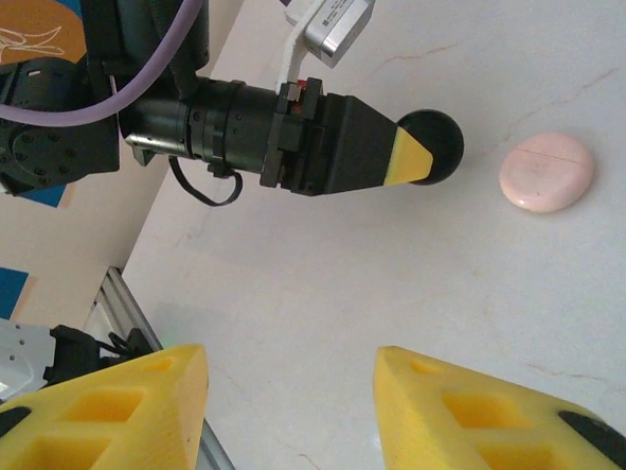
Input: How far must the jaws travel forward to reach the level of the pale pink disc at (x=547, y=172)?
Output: The fingertips would draw level with the pale pink disc at (x=547, y=172) after a forward move of 15.9 cm.
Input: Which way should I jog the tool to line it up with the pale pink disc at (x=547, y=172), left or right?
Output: For alignment with the pale pink disc at (x=547, y=172), the direction of travel is right.
